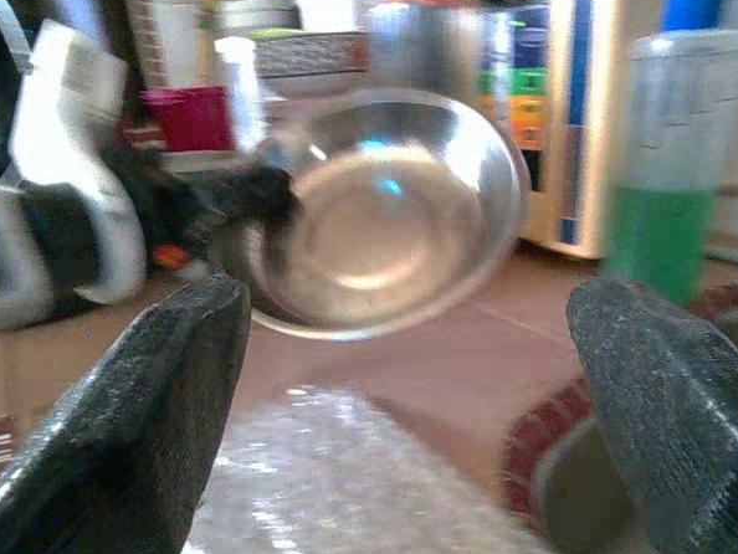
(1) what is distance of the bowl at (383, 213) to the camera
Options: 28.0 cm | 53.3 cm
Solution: 28.0 cm
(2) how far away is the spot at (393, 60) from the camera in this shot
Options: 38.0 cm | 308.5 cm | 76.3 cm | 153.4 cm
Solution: 38.0 cm
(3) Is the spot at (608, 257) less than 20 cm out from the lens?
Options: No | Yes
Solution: No
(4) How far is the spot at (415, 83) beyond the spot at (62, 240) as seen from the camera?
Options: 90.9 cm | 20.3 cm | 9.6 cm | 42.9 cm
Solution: 20.3 cm
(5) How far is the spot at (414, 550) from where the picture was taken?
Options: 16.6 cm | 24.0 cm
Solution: 16.6 cm
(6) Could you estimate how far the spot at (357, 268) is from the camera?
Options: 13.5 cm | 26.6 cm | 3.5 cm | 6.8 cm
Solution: 26.6 cm
